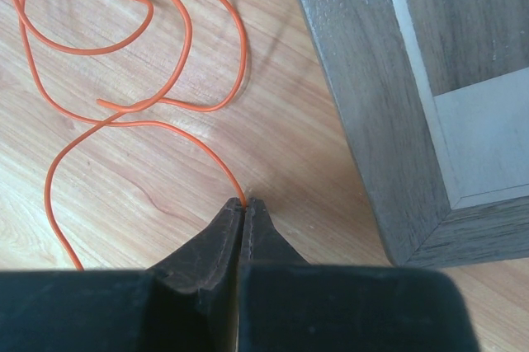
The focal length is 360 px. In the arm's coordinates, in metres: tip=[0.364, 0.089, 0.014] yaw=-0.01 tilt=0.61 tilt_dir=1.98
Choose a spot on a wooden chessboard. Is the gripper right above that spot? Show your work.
Wooden chessboard: at (488, 61)
Spot straight below the gripper: (244, 203)
Error right in the picture ≈ 0.074 m
Error up in the picture ≈ 0.061 m
Picture right, in the arm's axes = (cos(yaw), sin(yaw)) = (cos(-0.01), sin(-0.01)) = (1.000, -0.010)
Picture up, in the arm's axes = (-sin(yaw), cos(yaw)) = (0.010, 1.000)
Move = error right × picture right + error up × picture up = 0.074 × (1.000, -0.010) + 0.061 × (0.010, 1.000) = (0.075, 0.060) m
Target = tip + move = (0.364, 0.089) + (0.075, 0.060) = (0.439, 0.149) m
Distance to move = √(0.075² + 0.060²) = 0.096 m
Lined up (within 0.02 m)? 0.096 ≥ 0.02, so no
